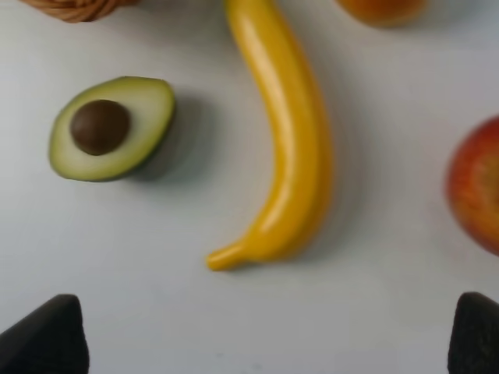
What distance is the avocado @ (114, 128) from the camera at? 29.6 centimeters
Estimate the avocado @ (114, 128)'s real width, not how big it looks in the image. 7.7 centimeters
